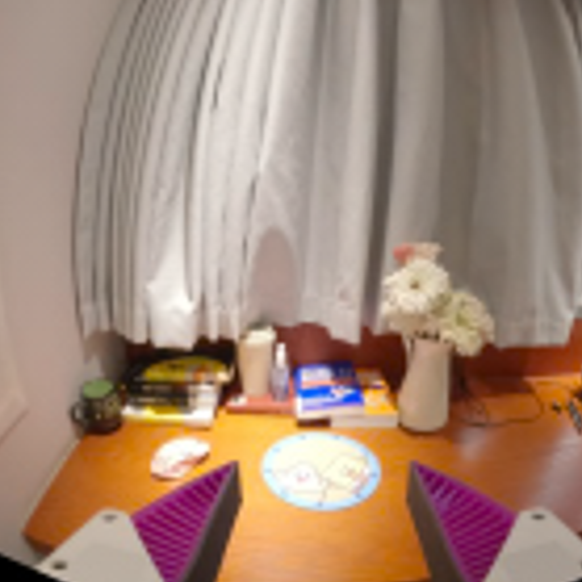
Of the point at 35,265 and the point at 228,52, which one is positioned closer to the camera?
the point at 35,265

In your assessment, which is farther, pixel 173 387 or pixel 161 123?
pixel 173 387

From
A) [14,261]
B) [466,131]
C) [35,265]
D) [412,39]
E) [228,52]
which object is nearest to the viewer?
[14,261]

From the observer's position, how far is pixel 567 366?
926 mm

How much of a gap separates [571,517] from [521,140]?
0.806 m

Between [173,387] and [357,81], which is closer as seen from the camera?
[357,81]

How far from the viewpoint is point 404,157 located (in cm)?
71.0

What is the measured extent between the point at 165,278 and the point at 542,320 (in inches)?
34.33

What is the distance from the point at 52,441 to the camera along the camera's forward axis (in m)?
0.556

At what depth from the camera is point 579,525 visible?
378 mm

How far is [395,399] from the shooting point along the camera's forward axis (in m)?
0.802

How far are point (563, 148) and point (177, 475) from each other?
3.708 feet

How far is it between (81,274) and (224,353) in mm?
399

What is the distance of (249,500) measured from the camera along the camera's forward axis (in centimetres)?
53.6

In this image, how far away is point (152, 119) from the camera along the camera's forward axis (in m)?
0.616

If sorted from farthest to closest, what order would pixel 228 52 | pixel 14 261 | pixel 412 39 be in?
pixel 412 39
pixel 228 52
pixel 14 261

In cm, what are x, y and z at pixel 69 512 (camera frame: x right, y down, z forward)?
(-39.4, 36.3, 44.9)

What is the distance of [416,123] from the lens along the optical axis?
0.686m

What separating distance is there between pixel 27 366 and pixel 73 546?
1.981ft

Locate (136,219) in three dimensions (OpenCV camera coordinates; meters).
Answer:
(-0.298, -0.141, 0.653)

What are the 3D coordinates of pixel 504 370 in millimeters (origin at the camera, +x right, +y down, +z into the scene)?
(632, 226, 939)

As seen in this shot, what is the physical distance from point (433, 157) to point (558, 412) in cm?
73.1

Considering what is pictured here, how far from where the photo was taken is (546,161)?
27.15 inches
